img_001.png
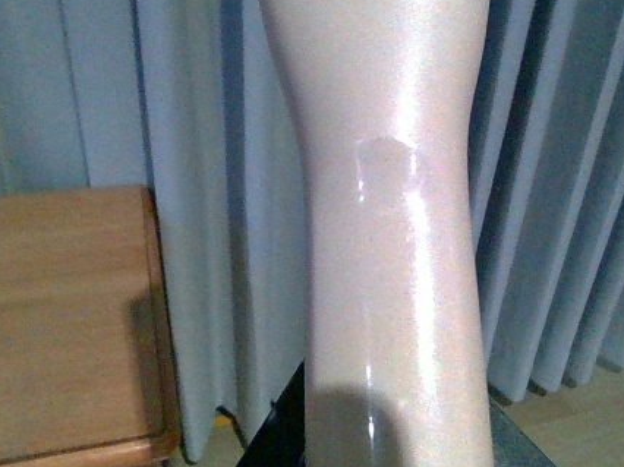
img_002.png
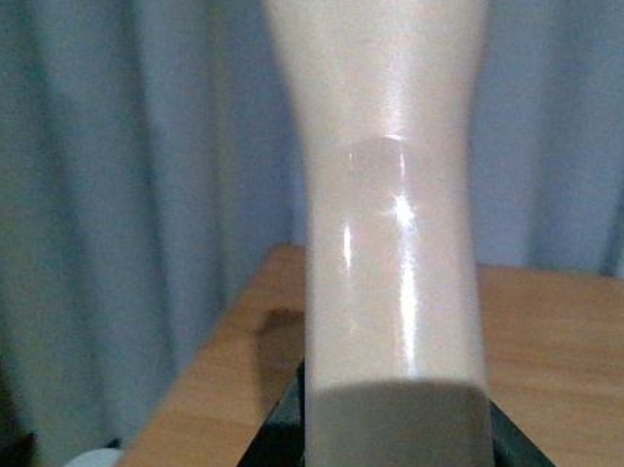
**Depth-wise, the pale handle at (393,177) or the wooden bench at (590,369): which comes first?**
The pale handle

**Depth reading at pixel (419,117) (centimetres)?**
About 8.1 cm

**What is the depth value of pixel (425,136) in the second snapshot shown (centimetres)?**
About 8.1 cm

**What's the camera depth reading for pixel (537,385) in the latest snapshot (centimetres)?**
About 49.2 cm

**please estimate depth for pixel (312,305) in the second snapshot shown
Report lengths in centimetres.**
About 7.8 cm

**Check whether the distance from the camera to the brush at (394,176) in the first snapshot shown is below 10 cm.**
Yes

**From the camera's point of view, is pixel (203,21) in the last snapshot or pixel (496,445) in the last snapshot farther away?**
Pixel (203,21) in the last snapshot

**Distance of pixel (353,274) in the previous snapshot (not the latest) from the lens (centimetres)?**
About 7.1 cm

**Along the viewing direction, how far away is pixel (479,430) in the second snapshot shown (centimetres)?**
About 7.1 cm

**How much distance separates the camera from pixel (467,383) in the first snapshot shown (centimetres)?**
About 6.9 cm

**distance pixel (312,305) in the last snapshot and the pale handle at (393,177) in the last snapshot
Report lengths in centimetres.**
About 2.0 cm

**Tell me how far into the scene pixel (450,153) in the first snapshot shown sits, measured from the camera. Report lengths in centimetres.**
About 7.8 cm

